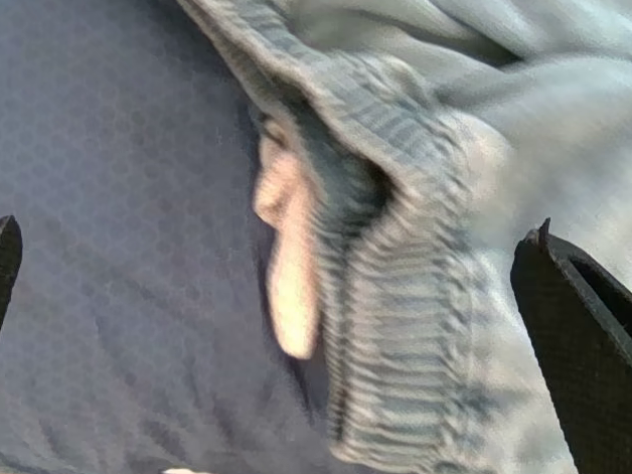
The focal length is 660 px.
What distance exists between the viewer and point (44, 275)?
250 mm

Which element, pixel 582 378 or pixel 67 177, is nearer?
pixel 582 378

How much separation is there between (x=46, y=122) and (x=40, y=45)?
32mm

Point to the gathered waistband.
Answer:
(416, 325)

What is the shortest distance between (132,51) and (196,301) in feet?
0.350

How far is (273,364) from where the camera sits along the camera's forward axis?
0.927 feet

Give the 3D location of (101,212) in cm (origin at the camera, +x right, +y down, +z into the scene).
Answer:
(-8.7, -1.0, 25.5)

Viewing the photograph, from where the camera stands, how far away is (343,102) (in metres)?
0.227

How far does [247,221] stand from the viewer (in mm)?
269

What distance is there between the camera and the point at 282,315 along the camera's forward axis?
0.266 meters

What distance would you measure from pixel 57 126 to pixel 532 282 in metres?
0.203

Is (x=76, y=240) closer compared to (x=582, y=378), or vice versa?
(x=582, y=378)

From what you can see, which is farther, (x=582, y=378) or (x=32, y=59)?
(x=32, y=59)

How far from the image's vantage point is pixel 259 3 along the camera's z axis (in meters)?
0.243

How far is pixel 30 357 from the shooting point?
254mm

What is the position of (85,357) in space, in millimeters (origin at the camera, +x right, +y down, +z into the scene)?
(-96, 50, 260)

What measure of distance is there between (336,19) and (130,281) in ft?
0.437

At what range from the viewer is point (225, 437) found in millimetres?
302
